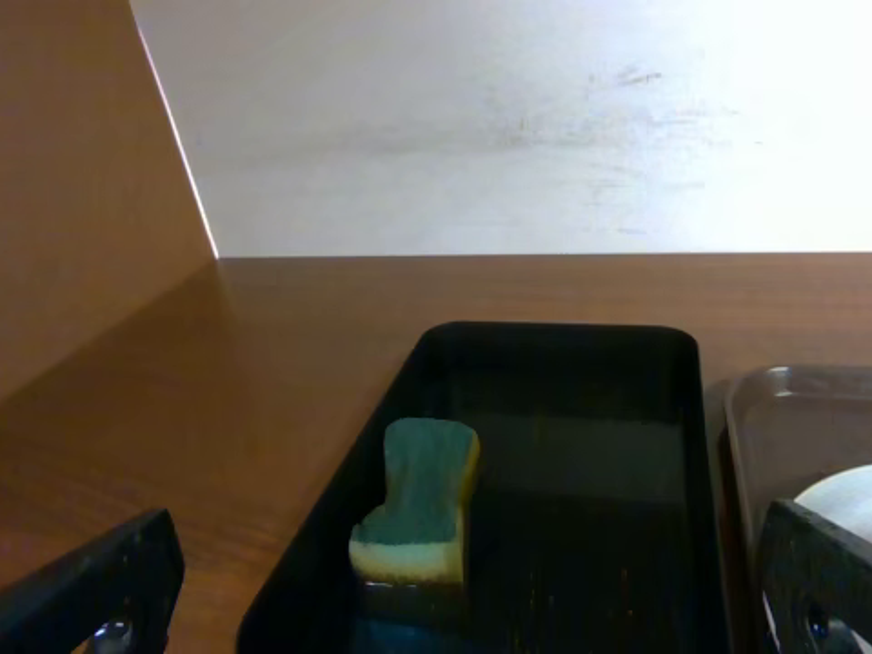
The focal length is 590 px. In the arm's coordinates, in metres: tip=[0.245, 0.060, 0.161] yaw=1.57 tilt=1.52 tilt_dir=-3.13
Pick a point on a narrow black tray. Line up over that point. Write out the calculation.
Narrow black tray: at (574, 396)
Where the gripper would land: below the picture
Offset right in the picture ≈ 0.050 m
Offset up in the picture ≈ 0.265 m
Picture right, in the arm's axes = (cos(yaw), sin(yaw)) = (cos(1.57), sin(1.57)) = (0.001, 1.000)
Picture up, in the arm's axes = (-sin(yaw), cos(yaw)) = (-1.000, 0.001)
Move = offset right × picture right + offset up × picture up = 0.050 × (0.001, 1.000) + 0.265 × (-1.000, 0.001) = (-0.265, 0.050) m
Goal = tip + move = (0.245, 0.060) + (-0.265, 0.050) = (-0.020, 0.110) m
Distance to move = √((-0.265)² + 0.050²) = 0.270 m
Lined up already (within 0.02 m)? 0.270 ≥ 0.02, so no
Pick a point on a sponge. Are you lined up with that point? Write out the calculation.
Sponge: at (406, 547)
Where the gripper would land: below the picture
Offset right in the picture ≈ -0.048 m
Offset up in the picture ≈ 0.124 m
Picture right, in the arm's axes = (cos(yaw), sin(yaw)) = (cos(1.57), sin(1.57)) = (0.001, 1.000)
Picture up, in the arm's axes = (-sin(yaw), cos(yaw)) = (-1.000, 0.001)
Move = offset right × picture right + offset up × picture up = -0.048 × (0.001, 1.000) + 0.124 × (-1.000, 0.001) = (-0.124, -0.048) m
Goal = tip + move = (0.245, 0.060) + (-0.124, -0.048) = (0.121, 0.012) m
Distance to move = √((-0.124)² + (-0.048)²) = 0.133 m
Lined up (within 0.02 m)? 0.133 ≥ 0.02, so no
